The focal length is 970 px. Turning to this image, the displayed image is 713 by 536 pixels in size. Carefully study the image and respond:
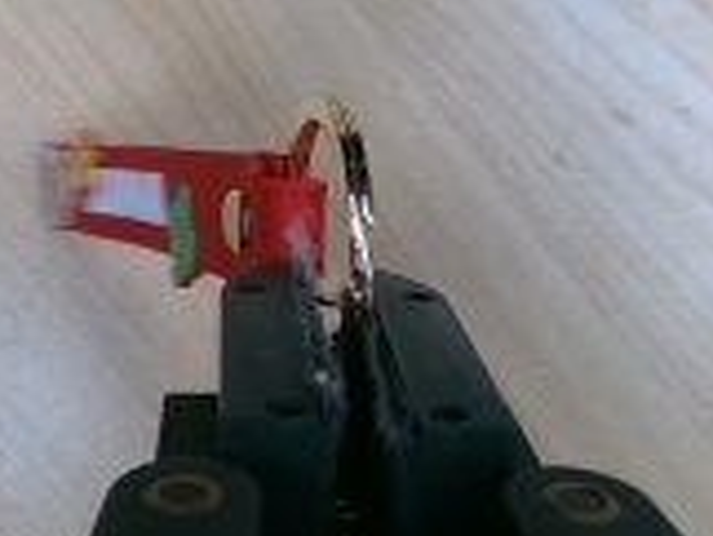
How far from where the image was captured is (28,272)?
0.202 metres

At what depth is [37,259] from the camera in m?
0.202

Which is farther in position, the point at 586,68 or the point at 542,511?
the point at 586,68

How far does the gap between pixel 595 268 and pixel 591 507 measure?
152mm

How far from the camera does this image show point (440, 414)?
3.19 inches

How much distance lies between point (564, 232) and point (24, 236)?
11.8 centimetres

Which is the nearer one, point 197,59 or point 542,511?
point 542,511

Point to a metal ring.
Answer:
(352, 197)

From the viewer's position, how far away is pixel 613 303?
0.223 metres

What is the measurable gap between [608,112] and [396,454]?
0.508 ft

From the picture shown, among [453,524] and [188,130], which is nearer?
[453,524]

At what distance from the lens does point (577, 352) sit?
224mm

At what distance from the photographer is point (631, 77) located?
0.218 m

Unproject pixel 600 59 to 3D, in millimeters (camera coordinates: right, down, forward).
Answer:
(52, -45, 217)

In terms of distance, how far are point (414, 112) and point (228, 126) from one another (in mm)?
40

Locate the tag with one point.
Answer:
[174, 201]

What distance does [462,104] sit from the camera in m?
0.213

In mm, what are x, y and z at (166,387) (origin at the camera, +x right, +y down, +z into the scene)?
(-42, 27, 209)

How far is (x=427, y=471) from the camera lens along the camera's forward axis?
0.078 m
